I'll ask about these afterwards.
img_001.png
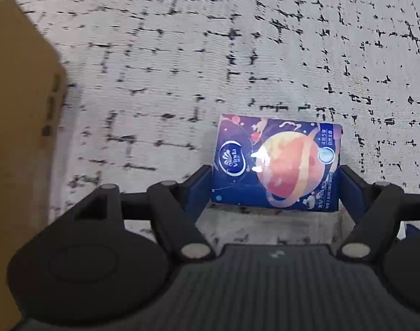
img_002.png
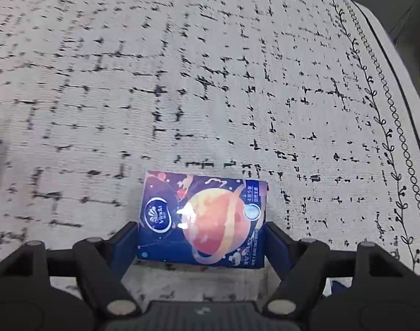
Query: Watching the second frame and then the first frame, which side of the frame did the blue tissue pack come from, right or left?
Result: left
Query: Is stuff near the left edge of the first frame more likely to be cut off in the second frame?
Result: yes
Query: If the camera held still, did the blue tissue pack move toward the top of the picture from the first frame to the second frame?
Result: no
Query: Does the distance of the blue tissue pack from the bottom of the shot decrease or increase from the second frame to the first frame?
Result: increase
